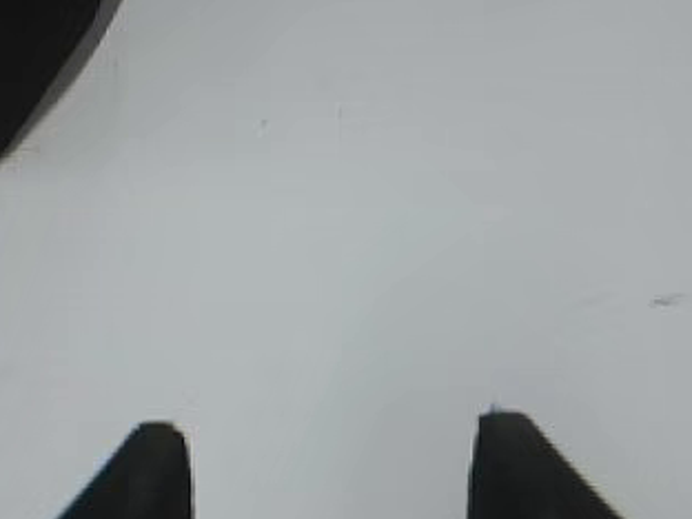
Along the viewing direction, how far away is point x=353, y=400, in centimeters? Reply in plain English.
Seen from the camera, point x=353, y=400 lies at a depth of 36.9 centimeters.
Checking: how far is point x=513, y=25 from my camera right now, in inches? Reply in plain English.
Measured from the camera, point x=513, y=25 is 18.4 inches away.
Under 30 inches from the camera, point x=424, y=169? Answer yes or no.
yes
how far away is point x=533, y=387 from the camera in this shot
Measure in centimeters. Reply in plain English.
The depth of point x=533, y=387 is 37.3 centimeters.
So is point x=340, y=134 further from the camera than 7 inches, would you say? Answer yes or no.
yes
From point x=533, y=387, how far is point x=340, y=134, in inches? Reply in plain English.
Point x=533, y=387 and point x=340, y=134 are 5.1 inches apart.
